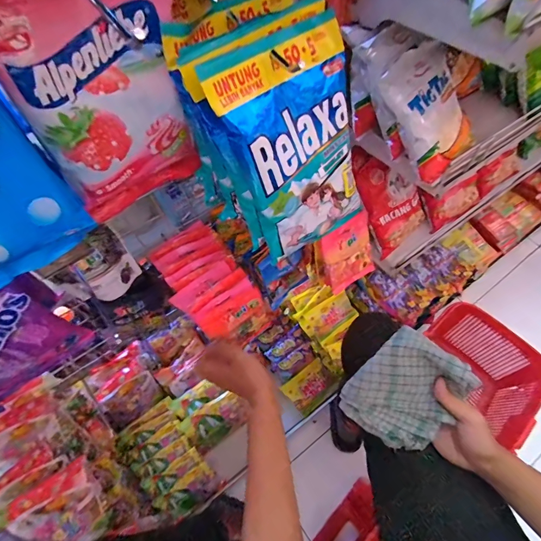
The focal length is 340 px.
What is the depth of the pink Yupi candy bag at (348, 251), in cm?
63.6
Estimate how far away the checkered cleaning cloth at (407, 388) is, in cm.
42.6
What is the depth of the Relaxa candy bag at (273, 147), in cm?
31.7
